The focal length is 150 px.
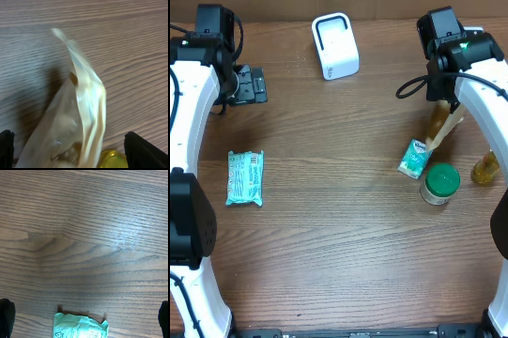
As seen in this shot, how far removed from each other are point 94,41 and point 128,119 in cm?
15.3

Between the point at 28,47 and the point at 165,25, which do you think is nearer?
the point at 28,47

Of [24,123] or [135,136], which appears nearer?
[135,136]

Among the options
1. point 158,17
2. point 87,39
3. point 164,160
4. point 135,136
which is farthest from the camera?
point 158,17

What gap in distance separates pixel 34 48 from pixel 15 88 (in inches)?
2.69

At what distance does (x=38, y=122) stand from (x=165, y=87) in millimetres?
253

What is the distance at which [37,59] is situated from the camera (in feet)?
0.754

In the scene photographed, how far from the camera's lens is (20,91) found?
219 mm

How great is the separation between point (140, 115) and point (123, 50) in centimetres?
12.4

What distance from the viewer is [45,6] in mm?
237

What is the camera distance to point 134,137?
0.287 feet

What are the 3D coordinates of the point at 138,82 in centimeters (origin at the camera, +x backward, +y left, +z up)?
(-29.2, -10.1, 0.2)

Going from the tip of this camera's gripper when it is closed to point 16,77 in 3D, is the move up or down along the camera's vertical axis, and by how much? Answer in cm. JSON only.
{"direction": "up", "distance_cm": 4.5}

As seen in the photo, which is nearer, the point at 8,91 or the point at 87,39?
the point at 8,91

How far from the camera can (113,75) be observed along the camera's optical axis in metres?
0.274

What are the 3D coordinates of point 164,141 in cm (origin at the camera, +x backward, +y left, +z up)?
(-30.7, -15.8, -11.3)

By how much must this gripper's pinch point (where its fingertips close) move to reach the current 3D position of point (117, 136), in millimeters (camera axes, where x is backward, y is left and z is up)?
(-177, -65, -58)

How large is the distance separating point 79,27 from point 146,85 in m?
0.167

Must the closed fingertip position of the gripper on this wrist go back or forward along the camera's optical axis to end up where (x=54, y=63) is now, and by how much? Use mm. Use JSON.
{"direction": "forward", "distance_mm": 144}

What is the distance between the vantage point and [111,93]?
271 mm

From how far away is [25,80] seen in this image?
223 millimetres

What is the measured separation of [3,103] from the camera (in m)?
0.211

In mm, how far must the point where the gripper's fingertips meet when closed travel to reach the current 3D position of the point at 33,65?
163

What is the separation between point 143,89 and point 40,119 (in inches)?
7.71

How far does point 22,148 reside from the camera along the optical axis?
0.713ft

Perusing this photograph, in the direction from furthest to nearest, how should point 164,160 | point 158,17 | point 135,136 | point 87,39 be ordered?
point 158,17 → point 87,39 → point 135,136 → point 164,160

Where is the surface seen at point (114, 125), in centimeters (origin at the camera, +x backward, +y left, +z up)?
(-27.1, -5.2, -7.3)
